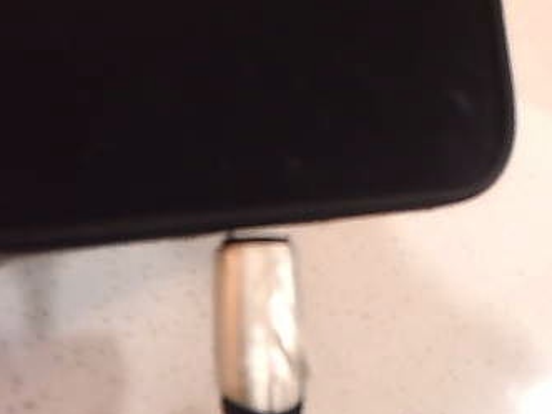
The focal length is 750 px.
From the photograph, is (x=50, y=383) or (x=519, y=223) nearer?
(x=50, y=383)

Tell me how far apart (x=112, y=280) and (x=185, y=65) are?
0.111 m

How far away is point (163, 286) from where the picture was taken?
0.194m

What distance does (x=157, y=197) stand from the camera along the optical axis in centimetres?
8.2

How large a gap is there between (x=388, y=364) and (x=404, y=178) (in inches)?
5.62

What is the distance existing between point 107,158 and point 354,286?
16.0 centimetres

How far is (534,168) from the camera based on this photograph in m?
0.328

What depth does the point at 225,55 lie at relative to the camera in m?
0.088

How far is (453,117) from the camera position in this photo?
0.097 m

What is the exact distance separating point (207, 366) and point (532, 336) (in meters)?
0.138

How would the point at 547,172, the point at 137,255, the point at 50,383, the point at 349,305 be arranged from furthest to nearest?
the point at 547,172, the point at 349,305, the point at 137,255, the point at 50,383

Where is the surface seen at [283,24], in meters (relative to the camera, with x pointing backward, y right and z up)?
(-0.091, 0.001, 0.022)

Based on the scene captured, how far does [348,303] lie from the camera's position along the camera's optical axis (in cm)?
22.7

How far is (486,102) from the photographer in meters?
0.099

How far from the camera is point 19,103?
0.263ft

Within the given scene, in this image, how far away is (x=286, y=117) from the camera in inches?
3.47

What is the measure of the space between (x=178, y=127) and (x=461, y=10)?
1.71 inches

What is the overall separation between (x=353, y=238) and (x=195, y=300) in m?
0.065

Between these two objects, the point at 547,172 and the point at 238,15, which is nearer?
the point at 238,15

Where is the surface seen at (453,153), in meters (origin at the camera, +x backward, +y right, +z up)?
(-0.096, 0.023, 0.007)

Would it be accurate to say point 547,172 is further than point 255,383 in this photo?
Yes

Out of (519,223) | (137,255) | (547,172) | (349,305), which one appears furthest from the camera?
(547,172)

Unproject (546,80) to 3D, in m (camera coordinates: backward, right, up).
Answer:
(-0.376, 0.138, 0.065)
